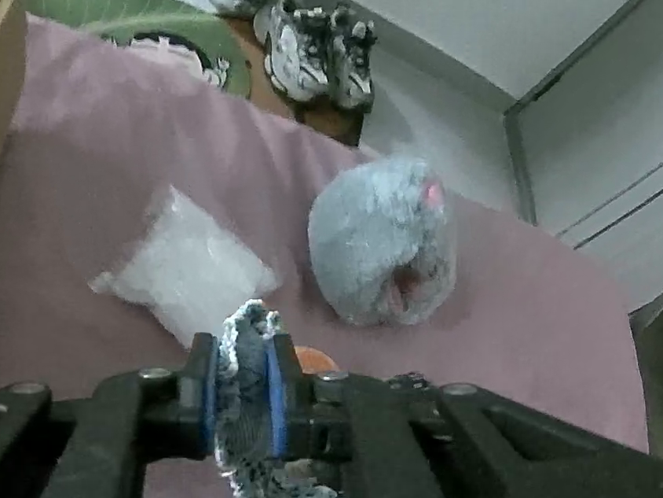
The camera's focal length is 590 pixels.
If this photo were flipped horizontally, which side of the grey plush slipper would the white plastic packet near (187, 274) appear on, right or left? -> right
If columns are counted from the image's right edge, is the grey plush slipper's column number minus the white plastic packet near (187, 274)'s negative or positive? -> negative
